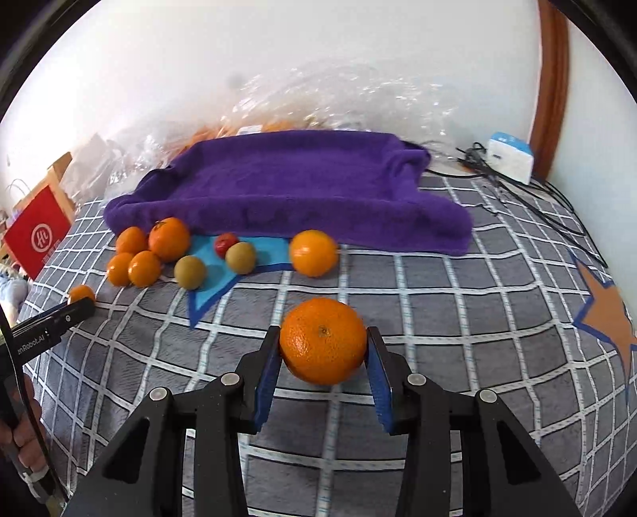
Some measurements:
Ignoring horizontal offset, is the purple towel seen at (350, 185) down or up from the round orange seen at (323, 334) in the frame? up
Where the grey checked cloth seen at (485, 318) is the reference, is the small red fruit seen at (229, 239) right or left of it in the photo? left
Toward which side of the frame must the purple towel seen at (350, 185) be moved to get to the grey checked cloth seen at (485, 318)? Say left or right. right
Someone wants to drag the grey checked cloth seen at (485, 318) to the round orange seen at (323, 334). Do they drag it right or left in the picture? left
